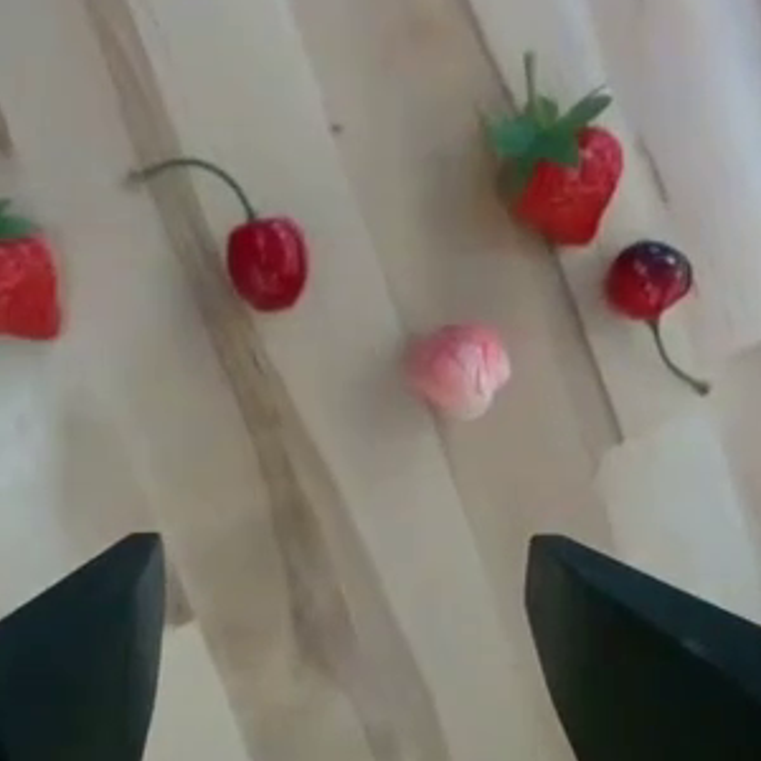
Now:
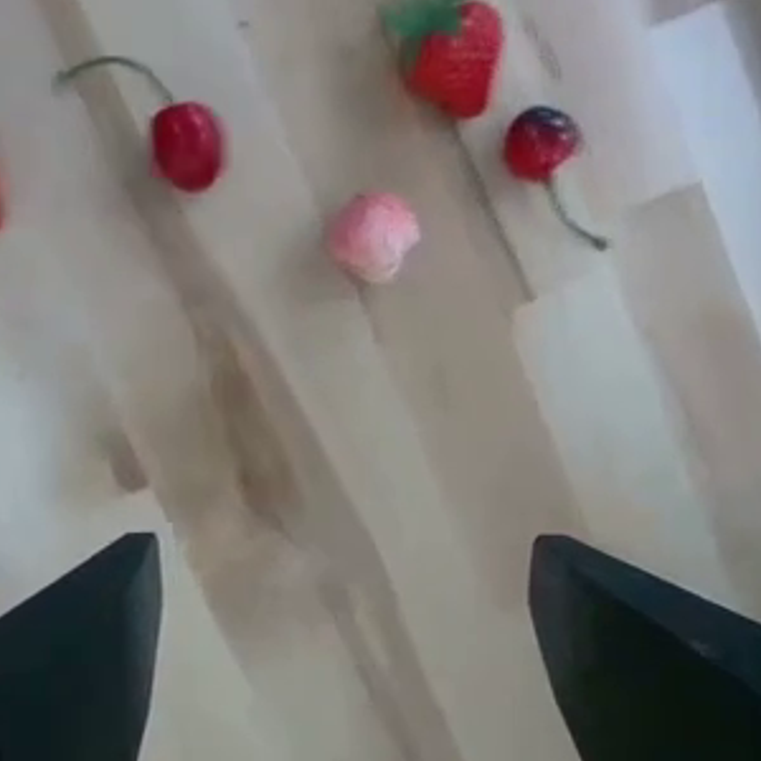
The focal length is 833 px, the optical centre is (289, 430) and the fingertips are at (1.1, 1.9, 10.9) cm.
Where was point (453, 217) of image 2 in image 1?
[545, 349]
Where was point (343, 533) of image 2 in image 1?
[396, 678]
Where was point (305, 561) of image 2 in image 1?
[354, 708]
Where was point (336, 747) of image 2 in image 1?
out of view
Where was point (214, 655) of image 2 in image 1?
out of view
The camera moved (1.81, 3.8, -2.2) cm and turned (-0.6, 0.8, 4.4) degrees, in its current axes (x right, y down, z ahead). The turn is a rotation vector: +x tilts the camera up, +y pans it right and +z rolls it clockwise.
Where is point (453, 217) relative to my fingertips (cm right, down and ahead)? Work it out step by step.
In image 1: (545, 349)
Lens distortion: small
Corrected for the turn = (545, 349) rotated by (0.6, -0.8, -4.4) degrees = (525, 322)
Disparity in y = 322 - 217 = 105 px
Pixels from centre = 322 - 430 = -108 px
Depth = (focal length * move down - pixels from centre * move ahead) / disparity = (833 * 3.8 - (-108) * (-2.2)) / 105 = (3165.4 - 237.6) / 105 = 2927.8 / 105 = 27.9 cm
Right of the camera = (x - centre x) * depth / focal length = (453 - 289) * 27.9 / 833 = 5.5 cm
Down from the camera = (y - centre y) * depth / focal length = (217 - 430) * 27.9 / 833 = -7.1 cm
From the fingertips = (right, down, depth) - fingertips = (5.5, -7.1, 27.9) - (1.1, 1.9, 10.9) = (4.4, -9.0, 17.0) cm
Between the fingers? no
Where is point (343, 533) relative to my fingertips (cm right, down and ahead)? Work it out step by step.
In image 1: (396, 678)
Lens distortion: small
Corrected for the turn = (396, 678) rotated by (0.6, -0.8, -4.4) degrees = (402, 660)
Disparity in y = 660 - 533 = 127 px
Pixels from centre = 660 - 430 = 230 px
Depth = (focal length * move down - pixels from centre * move ahead) / disparity = (833 * 3.8 - 230 * (-2.2)) / 127 = (3165.4 - (-506)) / 127 = 3671.4 / 127 = 28.9 cm
Right of the camera = (x - centre x) * depth / focal length = (343 - 289) * 28.9 / 833 = 1.9 cm
Down from the camera = (y - centre y) * depth / focal length = (533 - 430) * 28.9 / 833 = 3.6 cm
From the fingertips = (right, down, depth) - fingertips = (1.9, 3.6, 28.9) - (1.1, 1.9, 10.9) = (0.8, 1.7, 18.0) cm
Between the fingers? no
